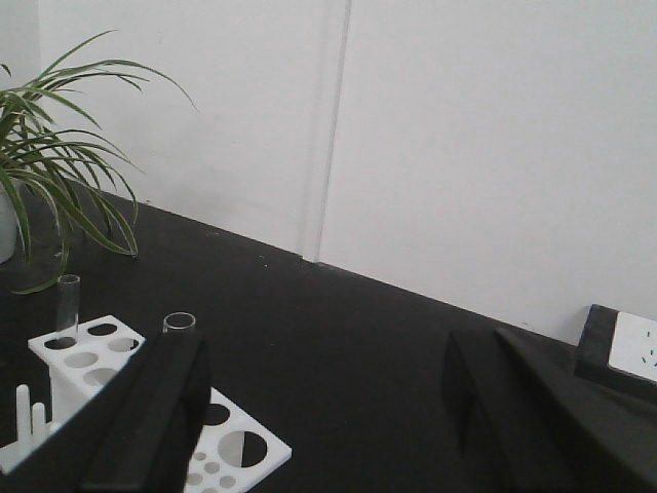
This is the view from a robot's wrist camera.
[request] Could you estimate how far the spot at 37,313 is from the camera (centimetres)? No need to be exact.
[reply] Its depth is about 61 centimetres.
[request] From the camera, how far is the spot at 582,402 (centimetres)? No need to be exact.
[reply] Estimated at 8 centimetres.
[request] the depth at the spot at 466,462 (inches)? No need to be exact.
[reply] Roughly 4 inches.
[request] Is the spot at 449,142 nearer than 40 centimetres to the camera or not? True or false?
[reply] false
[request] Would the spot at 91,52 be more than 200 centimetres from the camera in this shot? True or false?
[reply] false
